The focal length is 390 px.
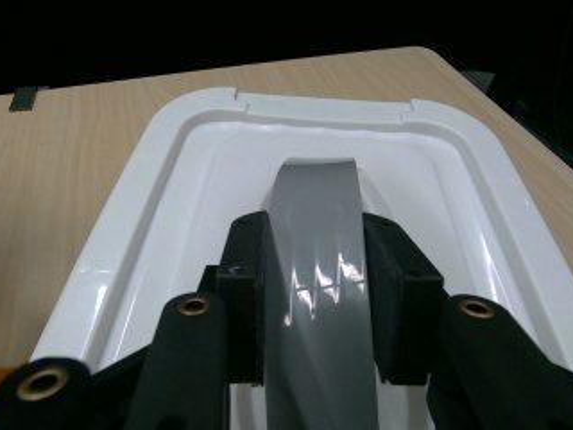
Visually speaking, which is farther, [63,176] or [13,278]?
[63,176]

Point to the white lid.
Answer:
[154, 199]

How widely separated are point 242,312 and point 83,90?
0.452 meters

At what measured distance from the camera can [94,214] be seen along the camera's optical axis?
0.315 m

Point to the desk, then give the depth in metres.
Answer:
(29, 171), 0.344 metres

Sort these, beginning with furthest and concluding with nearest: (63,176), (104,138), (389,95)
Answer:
(389,95), (104,138), (63,176)

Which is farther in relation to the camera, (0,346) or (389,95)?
(389,95)

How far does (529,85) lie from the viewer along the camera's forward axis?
143.8cm

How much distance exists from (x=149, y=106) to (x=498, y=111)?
1.289 feet

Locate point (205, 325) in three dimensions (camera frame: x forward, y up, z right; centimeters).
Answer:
(6.2, -1.8, -1.3)

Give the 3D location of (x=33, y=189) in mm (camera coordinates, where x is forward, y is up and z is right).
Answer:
(330, 23, -221)

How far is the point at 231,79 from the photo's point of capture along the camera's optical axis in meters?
0.463

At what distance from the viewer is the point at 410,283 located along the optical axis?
0.237 feet

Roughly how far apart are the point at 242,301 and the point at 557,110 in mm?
1713

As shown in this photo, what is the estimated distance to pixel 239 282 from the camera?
0.238ft

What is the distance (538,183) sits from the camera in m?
0.374

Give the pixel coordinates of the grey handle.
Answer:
(316, 235)

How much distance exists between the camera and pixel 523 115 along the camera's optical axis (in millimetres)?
1512

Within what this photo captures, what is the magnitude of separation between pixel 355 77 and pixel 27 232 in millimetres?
387

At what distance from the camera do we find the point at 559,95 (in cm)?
139.1
